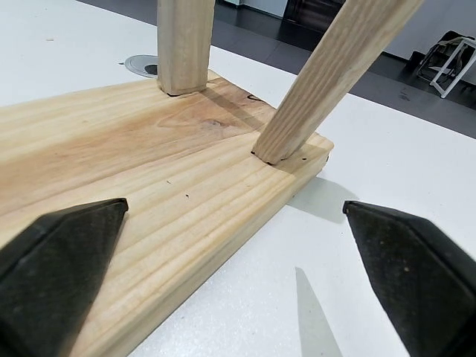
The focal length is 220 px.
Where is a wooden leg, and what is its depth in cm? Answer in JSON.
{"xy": [364, 26], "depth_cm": 9.3}
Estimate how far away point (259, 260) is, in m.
0.126
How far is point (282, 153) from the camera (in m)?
0.140
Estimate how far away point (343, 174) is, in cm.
19.8
